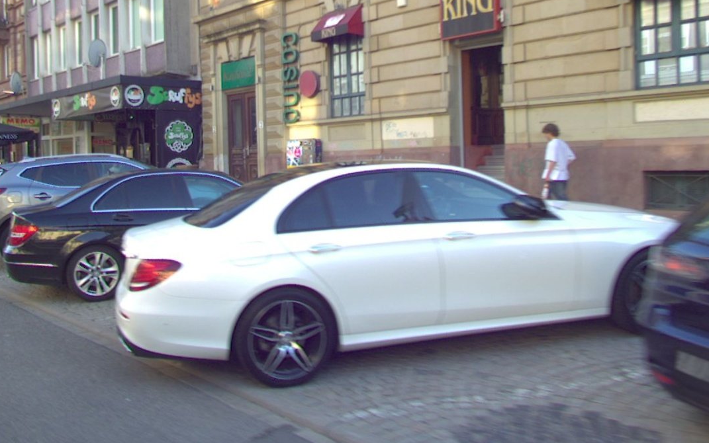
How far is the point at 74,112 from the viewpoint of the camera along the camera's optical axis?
18.6 m

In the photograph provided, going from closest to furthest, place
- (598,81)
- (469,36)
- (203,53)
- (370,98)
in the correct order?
(598,81)
(469,36)
(370,98)
(203,53)

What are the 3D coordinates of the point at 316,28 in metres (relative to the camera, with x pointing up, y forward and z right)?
(4.08, 14.07, -0.84)

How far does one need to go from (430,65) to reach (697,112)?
15.4 ft

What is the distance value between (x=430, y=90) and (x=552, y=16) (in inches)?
105

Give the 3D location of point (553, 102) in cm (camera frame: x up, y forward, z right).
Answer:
(193, 1114, 326)

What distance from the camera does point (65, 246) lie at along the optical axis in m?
6.88

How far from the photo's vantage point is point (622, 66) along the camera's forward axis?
10.2 m

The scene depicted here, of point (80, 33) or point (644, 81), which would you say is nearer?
point (644, 81)

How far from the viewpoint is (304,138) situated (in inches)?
595

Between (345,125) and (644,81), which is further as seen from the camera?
(345,125)

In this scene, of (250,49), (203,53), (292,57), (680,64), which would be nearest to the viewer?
(680,64)

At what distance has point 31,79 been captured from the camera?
25.8m

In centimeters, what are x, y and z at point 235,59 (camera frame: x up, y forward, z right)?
(408, 1663, -309)

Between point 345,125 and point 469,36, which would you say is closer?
point 469,36

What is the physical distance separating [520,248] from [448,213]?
561 millimetres

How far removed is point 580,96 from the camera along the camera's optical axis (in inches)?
423

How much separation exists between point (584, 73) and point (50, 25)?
2046 cm

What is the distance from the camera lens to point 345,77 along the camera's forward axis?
1439 cm

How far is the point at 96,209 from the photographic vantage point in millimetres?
7057

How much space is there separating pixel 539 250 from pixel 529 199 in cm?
38

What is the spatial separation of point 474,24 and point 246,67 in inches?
267

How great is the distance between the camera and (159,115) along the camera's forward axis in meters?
17.2
